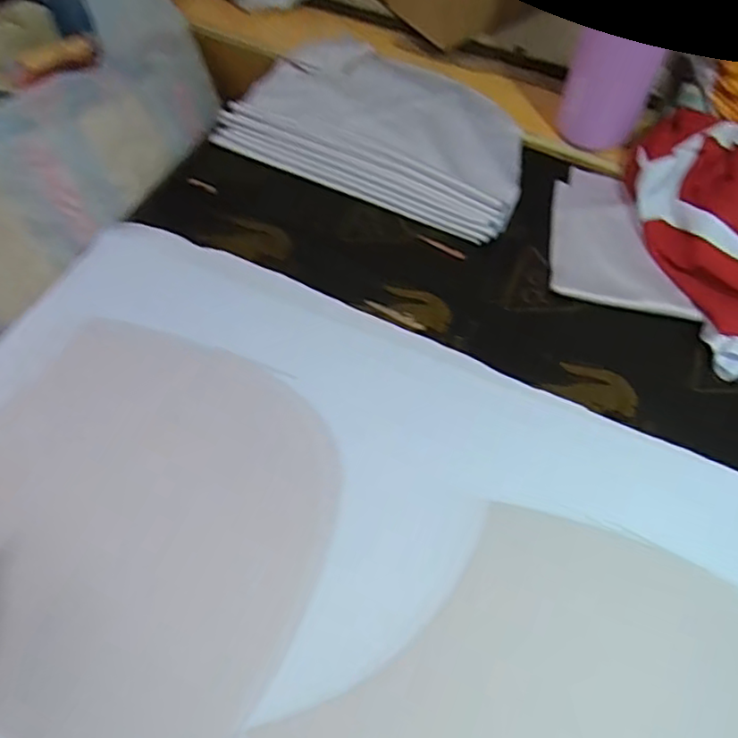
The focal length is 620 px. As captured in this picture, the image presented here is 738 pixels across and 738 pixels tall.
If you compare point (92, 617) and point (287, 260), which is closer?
point (92, 617)

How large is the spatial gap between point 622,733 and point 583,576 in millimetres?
114

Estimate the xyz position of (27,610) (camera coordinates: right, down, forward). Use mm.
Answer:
(-281, 199, 507)

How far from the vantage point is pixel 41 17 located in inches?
28.31

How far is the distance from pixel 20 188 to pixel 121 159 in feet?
0.394

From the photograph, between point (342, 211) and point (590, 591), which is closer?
point (590, 591)

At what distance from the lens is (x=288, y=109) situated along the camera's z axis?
749 millimetres

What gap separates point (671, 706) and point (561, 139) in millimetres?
598

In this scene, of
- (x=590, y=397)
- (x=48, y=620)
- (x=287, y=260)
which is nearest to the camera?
(x=48, y=620)

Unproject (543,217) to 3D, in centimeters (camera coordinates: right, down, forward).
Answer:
(19.7, -17.1, 69.3)

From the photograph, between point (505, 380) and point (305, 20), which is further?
point (305, 20)

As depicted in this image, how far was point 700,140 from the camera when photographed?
668mm

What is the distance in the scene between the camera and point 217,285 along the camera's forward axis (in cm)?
67.4

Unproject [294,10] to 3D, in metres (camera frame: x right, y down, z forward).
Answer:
(-0.106, -0.512, 0.878)

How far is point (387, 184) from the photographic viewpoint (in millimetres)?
697

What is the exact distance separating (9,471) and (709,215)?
2.410 ft

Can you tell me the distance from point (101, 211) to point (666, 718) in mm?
781

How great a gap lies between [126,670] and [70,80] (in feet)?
2.092

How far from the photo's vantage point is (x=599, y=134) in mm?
705

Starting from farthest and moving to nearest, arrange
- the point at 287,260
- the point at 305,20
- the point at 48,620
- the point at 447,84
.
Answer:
1. the point at 305,20
2. the point at 447,84
3. the point at 287,260
4. the point at 48,620

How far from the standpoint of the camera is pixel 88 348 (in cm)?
60.6

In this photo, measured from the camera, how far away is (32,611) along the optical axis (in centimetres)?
50.7

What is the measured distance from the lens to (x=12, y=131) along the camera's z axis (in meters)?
0.700
